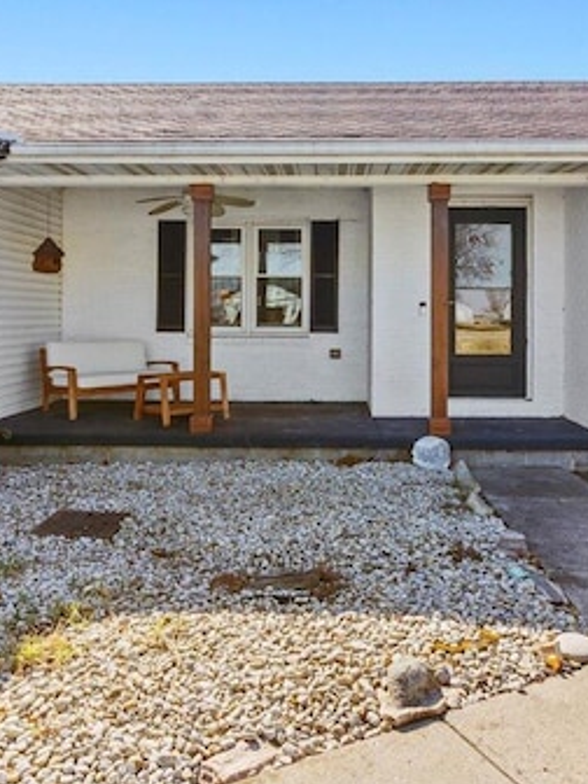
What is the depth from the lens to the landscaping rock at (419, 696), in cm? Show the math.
Edges: (407, 656), (407, 725)
Actual span across the view ≈ 25.1 cm
Span in pixels = 725 - 656 = 69 px
Focal length ≈ 680 px
Depth = focal length * actual span / span in pixels = 680 * 25.1 / 69 = 247.4 cm
